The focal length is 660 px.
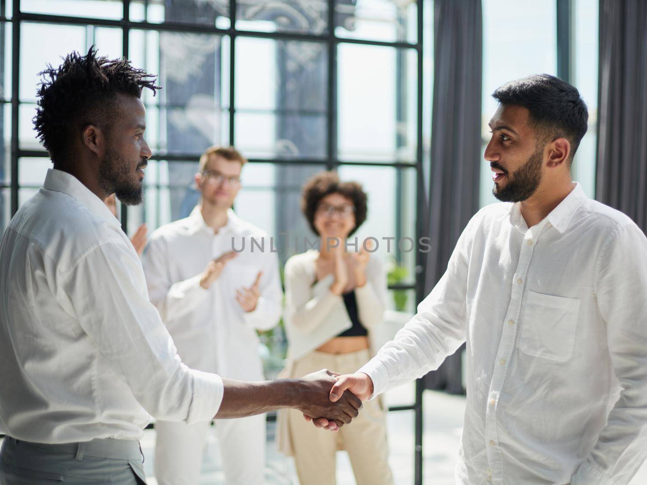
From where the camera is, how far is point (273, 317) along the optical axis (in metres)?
2.92

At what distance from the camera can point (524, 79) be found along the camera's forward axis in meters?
1.68

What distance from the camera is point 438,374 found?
20.1 ft

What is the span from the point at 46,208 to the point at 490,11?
5.31m

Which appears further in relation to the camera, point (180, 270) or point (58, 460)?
point (180, 270)

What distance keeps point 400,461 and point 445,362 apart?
2178 millimetres

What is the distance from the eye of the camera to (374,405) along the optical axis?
2.84 metres

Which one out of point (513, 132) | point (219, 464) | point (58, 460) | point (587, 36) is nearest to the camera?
point (58, 460)

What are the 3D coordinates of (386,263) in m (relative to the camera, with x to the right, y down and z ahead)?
(0.32, 0.10, 3.33)

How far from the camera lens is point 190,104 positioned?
10.0 feet

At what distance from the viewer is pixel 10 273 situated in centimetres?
140

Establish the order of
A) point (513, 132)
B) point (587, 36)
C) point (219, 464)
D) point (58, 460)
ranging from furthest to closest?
1. point (587, 36)
2. point (219, 464)
3. point (513, 132)
4. point (58, 460)

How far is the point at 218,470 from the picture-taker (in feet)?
12.1

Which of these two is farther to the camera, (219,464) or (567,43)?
(567,43)

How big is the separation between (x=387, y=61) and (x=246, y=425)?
6.02 ft

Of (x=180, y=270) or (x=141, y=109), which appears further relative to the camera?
(x=180, y=270)

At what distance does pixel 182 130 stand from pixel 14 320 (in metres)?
1.80

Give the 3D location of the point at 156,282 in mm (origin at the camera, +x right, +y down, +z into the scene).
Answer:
(-731, 173, 2878)

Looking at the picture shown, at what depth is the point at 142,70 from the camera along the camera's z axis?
1.64m

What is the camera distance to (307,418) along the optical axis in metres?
1.97

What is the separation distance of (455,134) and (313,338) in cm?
350

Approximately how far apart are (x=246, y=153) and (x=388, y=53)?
2.80 feet

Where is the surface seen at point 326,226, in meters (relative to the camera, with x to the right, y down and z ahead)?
(0.01, -0.07, 3.08)
